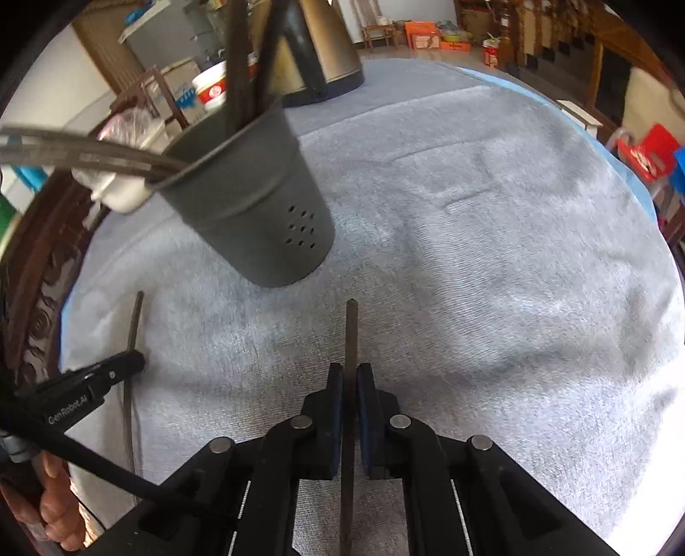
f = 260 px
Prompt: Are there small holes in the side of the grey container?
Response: Yes, there is a cluster of small holes in its side.

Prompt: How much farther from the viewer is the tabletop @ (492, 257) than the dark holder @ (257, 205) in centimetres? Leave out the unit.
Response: 2.8

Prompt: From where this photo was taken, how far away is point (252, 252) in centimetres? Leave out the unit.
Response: 13.7

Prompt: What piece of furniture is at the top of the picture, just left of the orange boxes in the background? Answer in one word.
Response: Chair

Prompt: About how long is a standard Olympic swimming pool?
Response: 50 metres

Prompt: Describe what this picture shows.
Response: A black gripper holds a thin dark stick over a table covered with grey cloth, with a grey container of sticks nearby and a second gripper held by a hand at the left.

